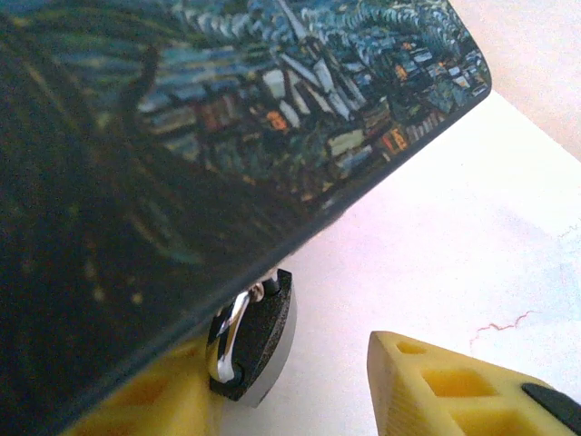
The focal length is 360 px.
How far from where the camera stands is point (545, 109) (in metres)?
0.37

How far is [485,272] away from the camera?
0.663 feet

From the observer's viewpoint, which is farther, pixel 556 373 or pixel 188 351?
pixel 556 373

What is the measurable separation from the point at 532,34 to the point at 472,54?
293 mm

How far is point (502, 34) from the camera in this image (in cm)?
30.6

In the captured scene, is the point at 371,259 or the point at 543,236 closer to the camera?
the point at 371,259

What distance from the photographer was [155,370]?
7.2 centimetres

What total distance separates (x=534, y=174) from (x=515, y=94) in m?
0.10

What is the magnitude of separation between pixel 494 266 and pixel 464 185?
5.3cm

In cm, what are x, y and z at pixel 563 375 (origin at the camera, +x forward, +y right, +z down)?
(20.8, 16.0, 9.4)

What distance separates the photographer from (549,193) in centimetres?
31.1

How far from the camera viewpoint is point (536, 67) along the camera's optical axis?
0.33m

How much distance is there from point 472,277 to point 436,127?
0.497 feet

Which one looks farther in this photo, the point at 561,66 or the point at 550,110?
the point at 550,110

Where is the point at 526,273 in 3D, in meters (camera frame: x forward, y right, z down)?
(0.231, 0.154, 0.038)

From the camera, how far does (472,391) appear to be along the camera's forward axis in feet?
0.23

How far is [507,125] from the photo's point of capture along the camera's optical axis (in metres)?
0.32

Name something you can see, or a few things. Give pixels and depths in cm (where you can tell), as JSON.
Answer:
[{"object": "tin", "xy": [182, 136]}, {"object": "padlock", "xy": [261, 339], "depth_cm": 9.0}]
